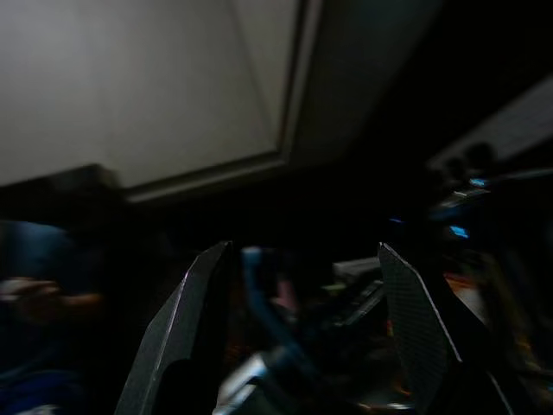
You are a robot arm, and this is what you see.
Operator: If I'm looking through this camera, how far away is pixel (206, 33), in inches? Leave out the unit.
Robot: 33.4
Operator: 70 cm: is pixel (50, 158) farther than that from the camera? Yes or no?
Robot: yes
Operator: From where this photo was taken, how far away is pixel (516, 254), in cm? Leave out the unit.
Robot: 39.3
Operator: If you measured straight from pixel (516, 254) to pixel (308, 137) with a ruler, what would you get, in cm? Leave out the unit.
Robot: 71.4
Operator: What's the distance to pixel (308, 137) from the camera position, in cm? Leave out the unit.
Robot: 103.7
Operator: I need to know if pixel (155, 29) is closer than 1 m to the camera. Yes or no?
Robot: yes
